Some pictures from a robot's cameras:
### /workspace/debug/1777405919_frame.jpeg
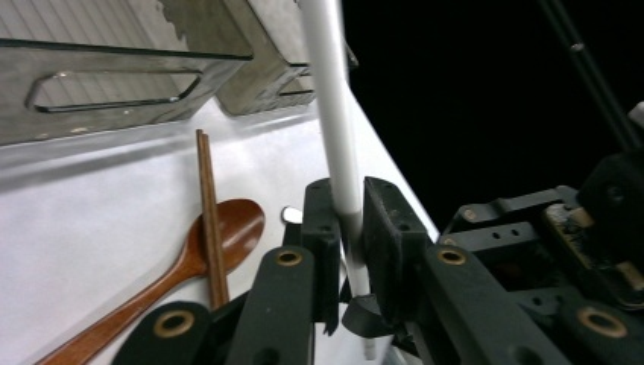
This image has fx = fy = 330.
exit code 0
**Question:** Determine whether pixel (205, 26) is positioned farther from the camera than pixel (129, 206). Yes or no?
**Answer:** Yes

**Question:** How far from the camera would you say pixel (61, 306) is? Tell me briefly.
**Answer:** I'd estimate 14.8 cm.

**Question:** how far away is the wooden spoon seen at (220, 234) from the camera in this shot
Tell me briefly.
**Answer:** Its depth is about 20.8 cm.

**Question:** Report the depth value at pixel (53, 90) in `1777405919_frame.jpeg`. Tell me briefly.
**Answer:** 17.9 cm from the camera.

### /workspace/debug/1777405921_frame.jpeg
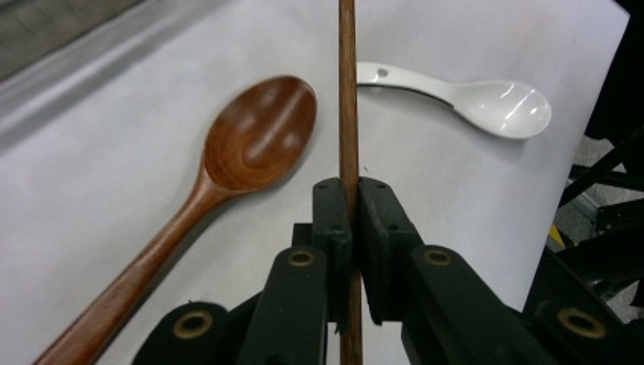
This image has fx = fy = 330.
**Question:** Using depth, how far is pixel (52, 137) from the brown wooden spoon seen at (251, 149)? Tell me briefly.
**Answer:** Close to 8.1 cm.

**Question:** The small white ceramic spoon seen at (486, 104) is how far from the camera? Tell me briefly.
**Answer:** I'd say 20.9 cm.

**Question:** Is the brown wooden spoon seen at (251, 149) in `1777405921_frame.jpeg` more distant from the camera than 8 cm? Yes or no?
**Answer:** Yes

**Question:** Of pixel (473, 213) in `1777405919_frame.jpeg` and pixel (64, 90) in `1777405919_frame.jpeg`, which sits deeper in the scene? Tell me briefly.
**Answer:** pixel (64, 90) in `1777405919_frame.jpeg`

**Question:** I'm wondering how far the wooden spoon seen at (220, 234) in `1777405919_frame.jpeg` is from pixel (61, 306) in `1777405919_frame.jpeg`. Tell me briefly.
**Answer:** I'd say 8.4 cm.

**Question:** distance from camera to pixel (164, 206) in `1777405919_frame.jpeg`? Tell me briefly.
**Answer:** Maybe 20.7 cm.

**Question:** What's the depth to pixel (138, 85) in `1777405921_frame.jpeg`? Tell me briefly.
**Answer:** Around 15.4 cm.

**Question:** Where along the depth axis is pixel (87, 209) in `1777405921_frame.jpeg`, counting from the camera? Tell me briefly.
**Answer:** I'd estimate 13.2 cm.

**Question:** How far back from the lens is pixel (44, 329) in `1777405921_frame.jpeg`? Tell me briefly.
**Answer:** 11.7 cm.

